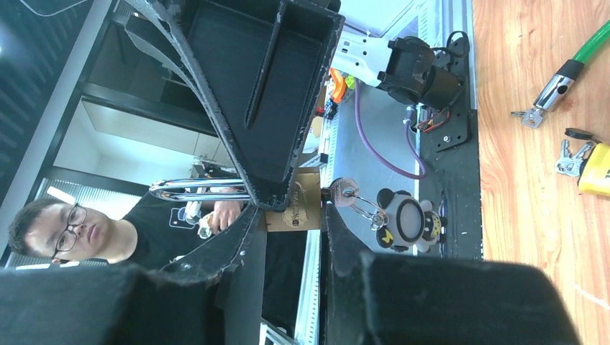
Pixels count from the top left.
From the surface at column 125, row 100 to the surface at column 339, row 108 it is 3.8 meters.
The depth of the surface at column 134, row 71 exceeds that of the surface at column 339, row 108 by 3.1 meters.
The Euclidean distance from the surface at column 155, row 134 to the surface at column 550, row 62 measures 4.2 meters.
Of the surface at column 550, row 62 and the surface at column 26, row 110, the lower depth value goes to the surface at column 550, row 62.
In this image, the depth of the surface at column 47, row 54 is roughly 3.3 meters.
As far as I can tell, the surface at column 125, row 100 is 3.9 meters from the camera.
The depth at the surface at column 155, row 134 is 4.0 meters.
